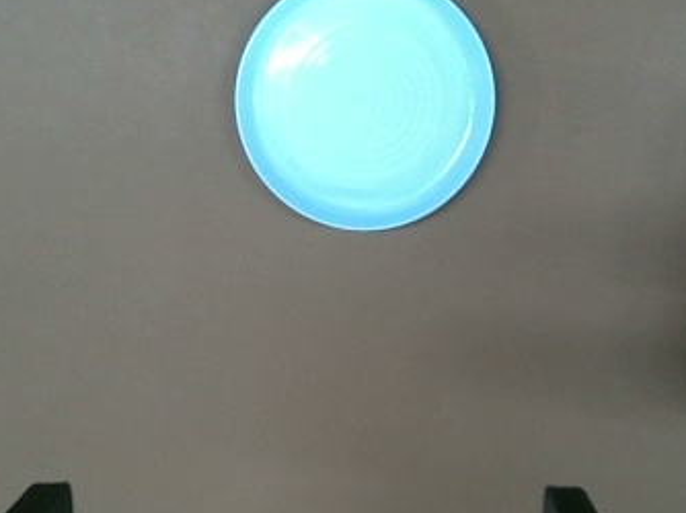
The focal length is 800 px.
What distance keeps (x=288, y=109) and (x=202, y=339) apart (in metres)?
0.191

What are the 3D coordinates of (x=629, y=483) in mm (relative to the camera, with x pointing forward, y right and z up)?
(622, 224, -177)

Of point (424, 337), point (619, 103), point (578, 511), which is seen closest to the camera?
point (578, 511)

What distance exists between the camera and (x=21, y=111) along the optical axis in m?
0.603

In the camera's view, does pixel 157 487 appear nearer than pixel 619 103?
No

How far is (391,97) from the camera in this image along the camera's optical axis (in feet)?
1.881

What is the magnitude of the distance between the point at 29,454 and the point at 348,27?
0.424 metres

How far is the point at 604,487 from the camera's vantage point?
2.047 ft

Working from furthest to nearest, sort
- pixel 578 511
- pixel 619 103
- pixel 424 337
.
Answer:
pixel 424 337 > pixel 619 103 > pixel 578 511

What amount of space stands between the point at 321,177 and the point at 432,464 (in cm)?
24.2

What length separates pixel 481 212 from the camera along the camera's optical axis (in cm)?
59.2

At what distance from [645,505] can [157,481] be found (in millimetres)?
388

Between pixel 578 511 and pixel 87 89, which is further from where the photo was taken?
pixel 87 89

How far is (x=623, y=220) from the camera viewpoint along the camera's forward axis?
586 millimetres

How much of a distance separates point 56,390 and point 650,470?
472 millimetres

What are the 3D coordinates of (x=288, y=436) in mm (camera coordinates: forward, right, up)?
(635, -43, -141)

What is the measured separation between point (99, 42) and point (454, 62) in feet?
0.863

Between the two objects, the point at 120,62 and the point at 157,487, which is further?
the point at 157,487

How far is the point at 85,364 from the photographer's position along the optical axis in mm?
636

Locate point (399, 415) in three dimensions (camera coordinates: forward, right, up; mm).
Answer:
(625, 44, -124)

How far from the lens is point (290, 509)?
64.6cm

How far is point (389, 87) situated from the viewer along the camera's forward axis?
1.878 ft

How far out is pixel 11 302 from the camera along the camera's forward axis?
631mm
